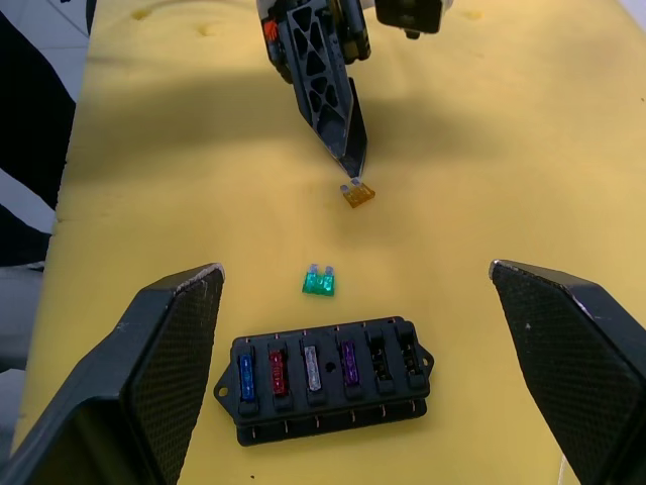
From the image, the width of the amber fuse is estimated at 1.8cm.
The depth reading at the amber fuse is 26.4cm.
